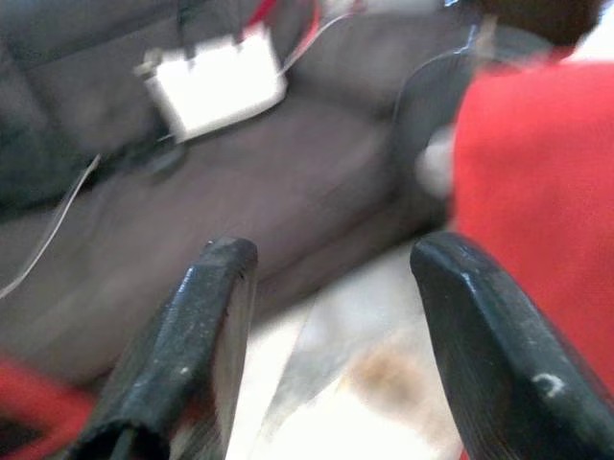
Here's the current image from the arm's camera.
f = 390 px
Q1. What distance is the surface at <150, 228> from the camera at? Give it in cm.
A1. 72.5 centimetres

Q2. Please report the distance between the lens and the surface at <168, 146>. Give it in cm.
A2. 79.8 centimetres

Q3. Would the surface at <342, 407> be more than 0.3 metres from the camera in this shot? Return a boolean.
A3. True

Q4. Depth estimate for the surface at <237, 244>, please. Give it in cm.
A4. 9.0 centimetres

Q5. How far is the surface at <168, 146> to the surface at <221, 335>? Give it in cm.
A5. 80.8 centimetres

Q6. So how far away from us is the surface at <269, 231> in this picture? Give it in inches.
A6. 30.1 inches

